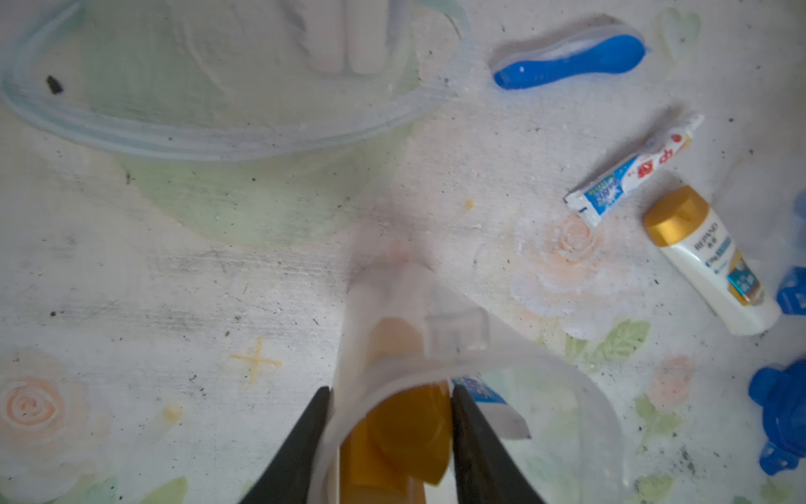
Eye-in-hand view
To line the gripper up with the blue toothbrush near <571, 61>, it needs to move 11.7 cm right.
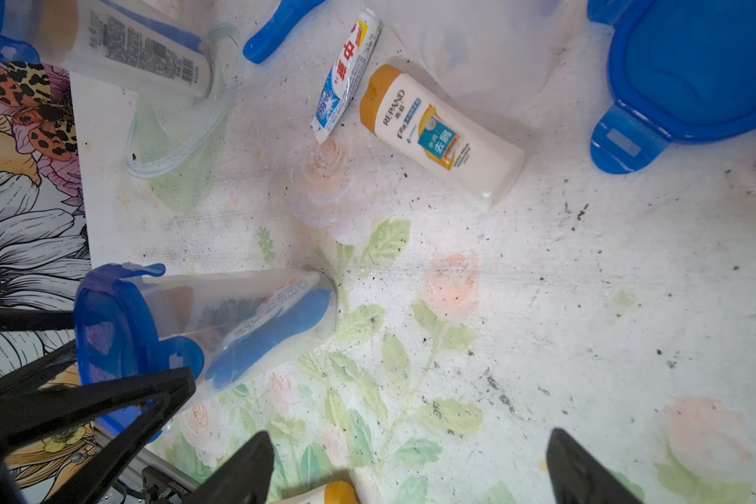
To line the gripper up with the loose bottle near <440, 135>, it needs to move 1.9 cm right.
